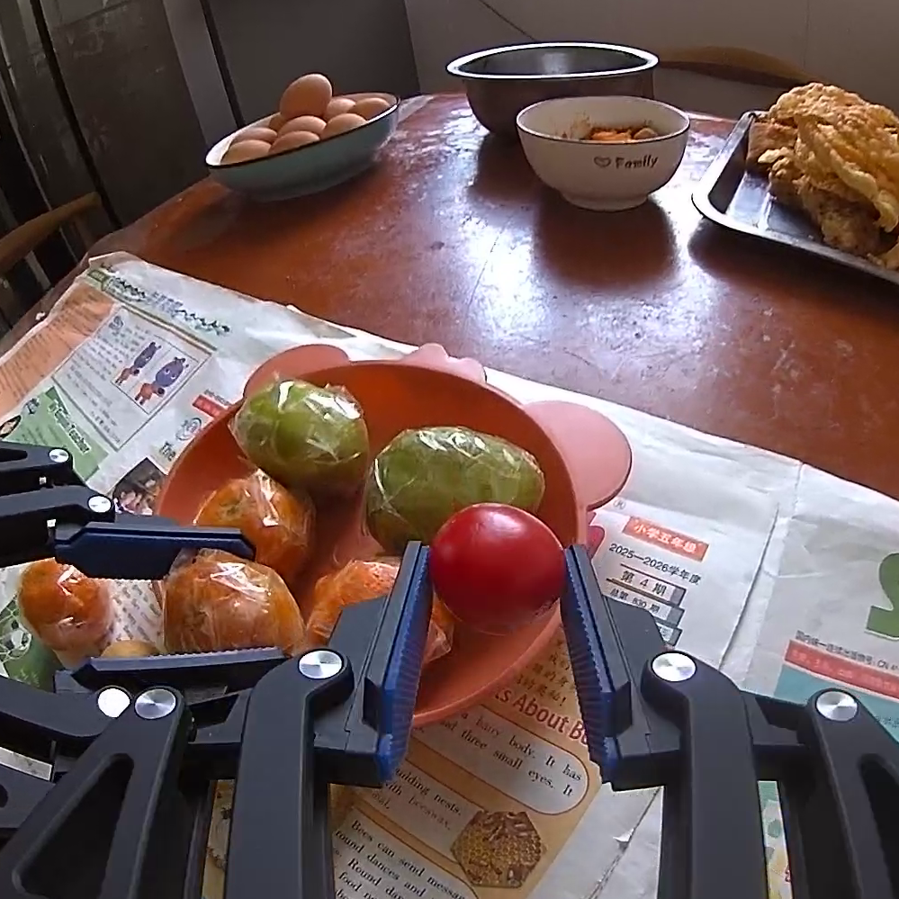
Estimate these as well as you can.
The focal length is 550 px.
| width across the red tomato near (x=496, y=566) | 29 mm |
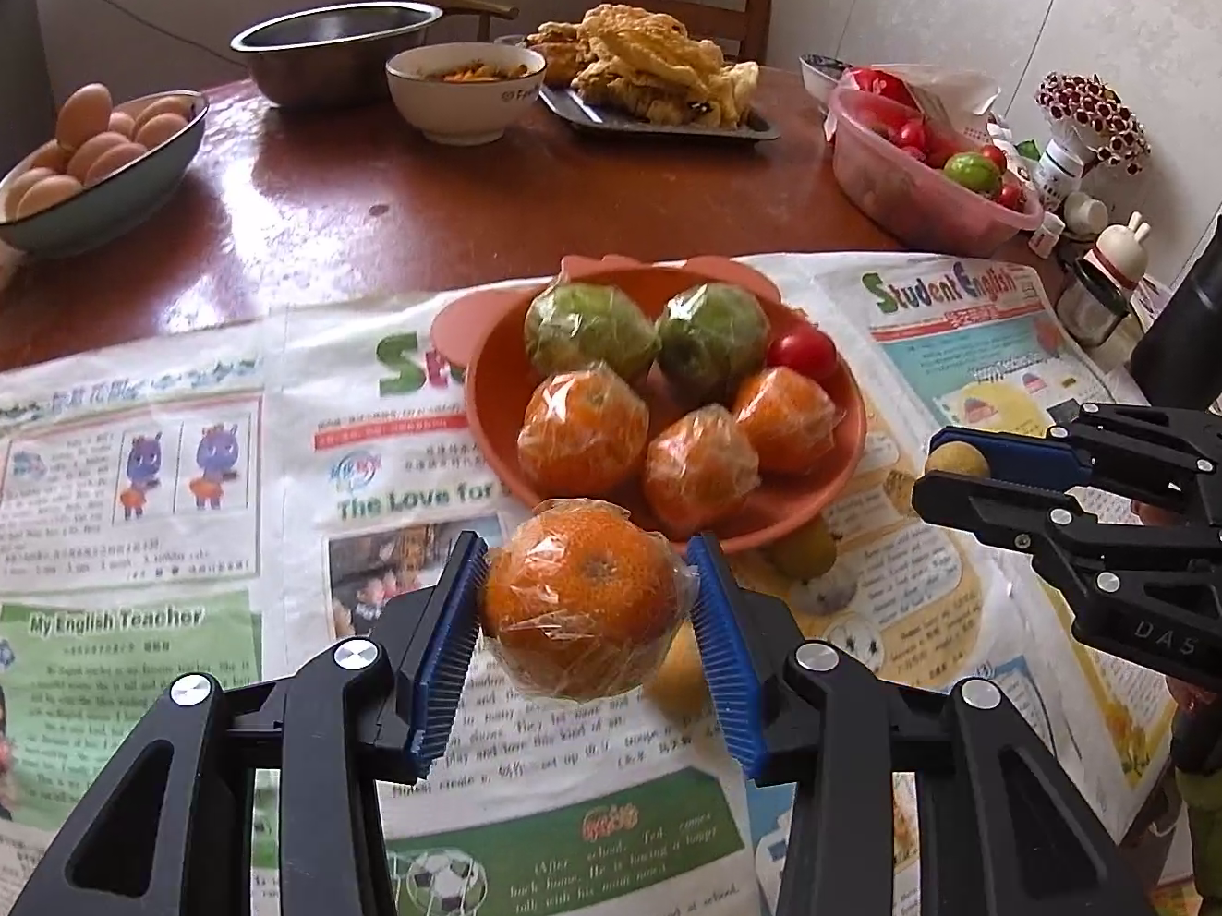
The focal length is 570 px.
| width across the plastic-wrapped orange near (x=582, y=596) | 39 mm |
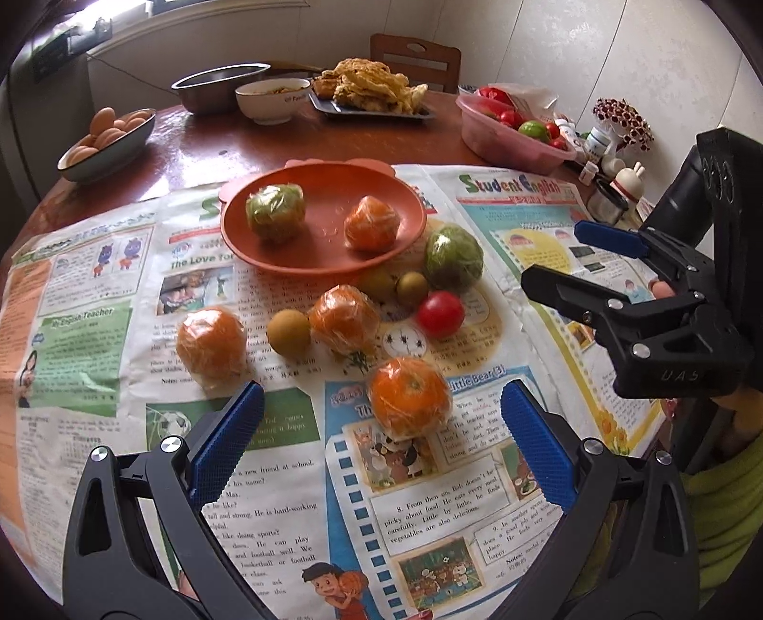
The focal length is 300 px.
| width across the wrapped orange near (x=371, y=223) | 38 mm |
